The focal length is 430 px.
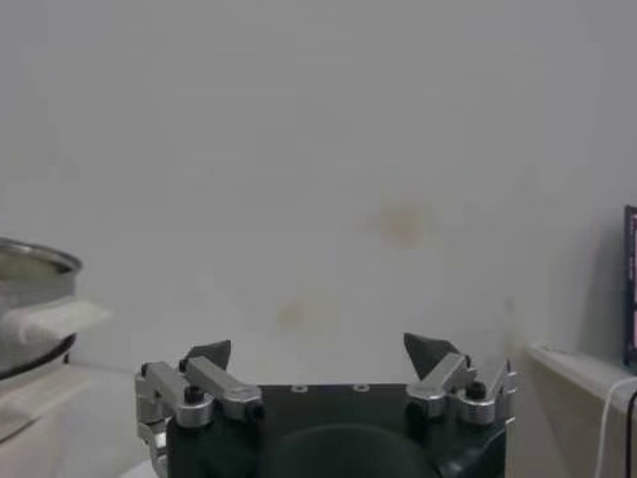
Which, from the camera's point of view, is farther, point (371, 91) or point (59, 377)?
point (371, 91)

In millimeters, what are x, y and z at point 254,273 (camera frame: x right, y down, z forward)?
(-106, 57, 703)

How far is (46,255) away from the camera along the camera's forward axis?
46.1 cm

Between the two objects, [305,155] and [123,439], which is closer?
[123,439]

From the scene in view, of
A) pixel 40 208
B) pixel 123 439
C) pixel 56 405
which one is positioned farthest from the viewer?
pixel 40 208

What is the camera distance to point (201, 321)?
69.8 centimetres

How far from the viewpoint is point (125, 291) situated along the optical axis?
0.693 meters

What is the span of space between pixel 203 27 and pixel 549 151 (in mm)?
612

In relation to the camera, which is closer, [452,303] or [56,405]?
[56,405]

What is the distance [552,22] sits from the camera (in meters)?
0.732

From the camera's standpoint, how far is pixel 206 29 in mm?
702

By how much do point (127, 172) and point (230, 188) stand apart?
177mm

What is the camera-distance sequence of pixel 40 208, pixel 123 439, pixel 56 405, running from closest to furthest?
pixel 56 405
pixel 123 439
pixel 40 208

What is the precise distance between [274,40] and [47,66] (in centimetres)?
38.5

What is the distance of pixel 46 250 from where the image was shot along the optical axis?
0.464 metres

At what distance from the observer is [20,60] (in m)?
0.694

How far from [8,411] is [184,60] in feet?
1.926

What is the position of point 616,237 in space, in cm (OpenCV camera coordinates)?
(50.4, -0.3, 73.9)

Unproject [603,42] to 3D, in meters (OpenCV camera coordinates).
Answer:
(0.478, -0.329, 0.738)

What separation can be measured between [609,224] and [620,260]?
6.5 centimetres

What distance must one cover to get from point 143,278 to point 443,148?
54.1cm

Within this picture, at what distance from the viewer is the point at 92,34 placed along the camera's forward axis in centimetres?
69.8

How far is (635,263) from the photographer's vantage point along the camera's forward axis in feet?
2.292
